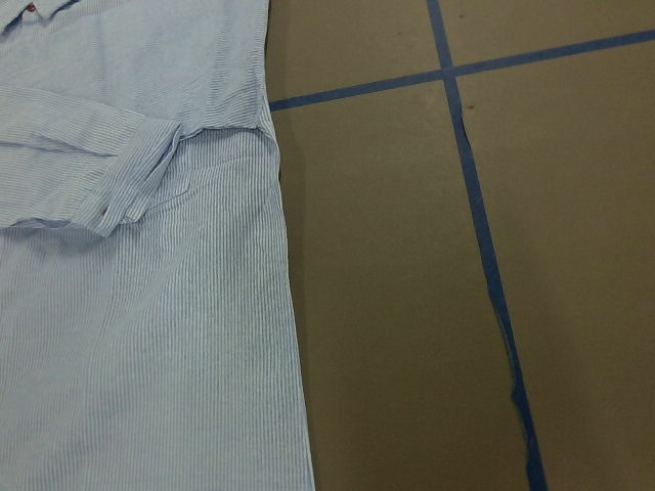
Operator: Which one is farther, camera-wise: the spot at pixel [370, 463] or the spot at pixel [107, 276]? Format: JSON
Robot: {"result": "spot at pixel [107, 276]"}
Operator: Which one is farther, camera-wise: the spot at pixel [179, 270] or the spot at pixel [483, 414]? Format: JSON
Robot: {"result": "spot at pixel [179, 270]"}
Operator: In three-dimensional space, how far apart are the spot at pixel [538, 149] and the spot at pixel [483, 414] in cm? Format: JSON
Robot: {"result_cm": 19.4}
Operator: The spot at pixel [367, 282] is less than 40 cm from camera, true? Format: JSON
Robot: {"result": true}
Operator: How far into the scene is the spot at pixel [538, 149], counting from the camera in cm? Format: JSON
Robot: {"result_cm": 35.0}
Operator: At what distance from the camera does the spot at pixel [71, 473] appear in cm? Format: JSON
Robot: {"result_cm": 32.0}
